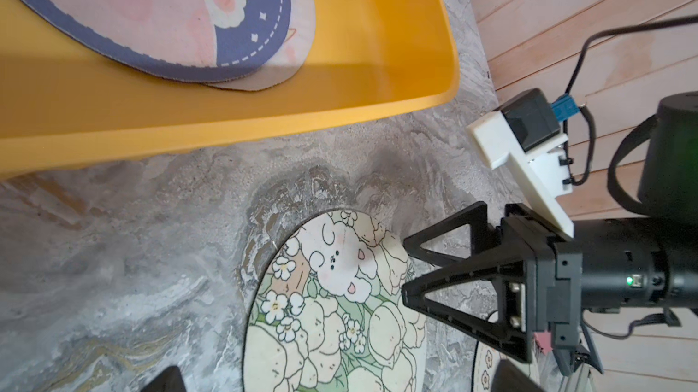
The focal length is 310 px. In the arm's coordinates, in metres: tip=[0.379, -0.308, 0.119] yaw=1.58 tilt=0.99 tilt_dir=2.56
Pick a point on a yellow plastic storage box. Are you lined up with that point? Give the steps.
Yellow plastic storage box: pixel (15, 102)
Where the gripper would land if lowered straight down: (218, 342)
Offset right in the image ≈ -0.099 m
Offset up in the image ≈ 0.097 m
Image right, in the arm's axes = (cos(yaw), sin(yaw)) = (cos(1.58), sin(1.58)) = (-0.009, 1.000)
Image up, in the arm's axes = (-sin(yaw), cos(yaw)) = (-1.000, -0.009)
Move = offset right × image right + offset up × image up = -0.099 × (-0.009, 1.000) + 0.097 × (-1.000, -0.009) = (-0.096, -0.100) m
Goal = tip + move = (0.379, -0.308) + (-0.096, -0.100) = (0.283, -0.408) m
Length of the move = √((-0.096)² + (-0.100)²) = 0.139 m
Lined up (within 0.02 m)? 0.139 ≥ 0.02, so no
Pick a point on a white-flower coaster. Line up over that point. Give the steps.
White-flower coaster: pixel (335, 340)
Where the gripper would land if lowered straight down: (218, 342)
Offset right in the image ≈ 0.084 m
Offset up in the image ≈ -0.005 m
Image right, in the arm's axes = (cos(yaw), sin(yaw)) = (cos(1.58), sin(1.58)) = (-0.009, 1.000)
Image up, in the arm's axes = (-sin(yaw), cos(yaw)) = (-1.000, -0.009)
Move = offset right × image right + offset up × image up = 0.084 × (-0.009, 1.000) + (-0.005) × (-1.000, -0.009) = (0.004, 0.084) m
Goal = tip + move = (0.379, -0.308) + (0.004, 0.084) = (0.383, -0.224) m
Length of the move = √(0.004² + 0.084²) = 0.084 m
Lined up already (within 0.02 m)? 0.084 ≥ 0.02, so no
